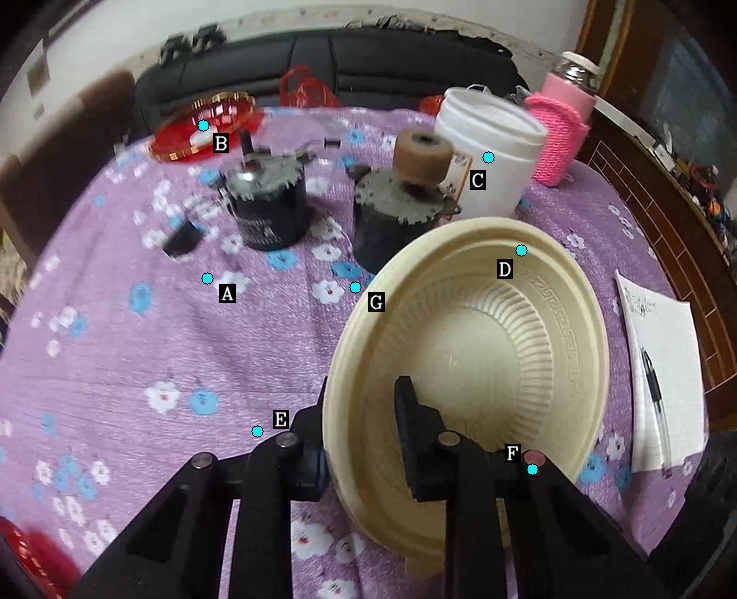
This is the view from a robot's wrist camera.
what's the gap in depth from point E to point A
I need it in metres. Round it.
~0.05m.
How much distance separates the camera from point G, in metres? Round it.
~0.19m.
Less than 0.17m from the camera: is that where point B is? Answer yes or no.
No.
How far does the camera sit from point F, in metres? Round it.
~0.06m.
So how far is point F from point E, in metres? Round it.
~0.13m.
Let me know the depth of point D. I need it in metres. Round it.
~0.11m.
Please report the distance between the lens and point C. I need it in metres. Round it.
~0.15m.
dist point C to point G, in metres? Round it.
~0.13m.
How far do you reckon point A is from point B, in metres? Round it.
~0.31m.
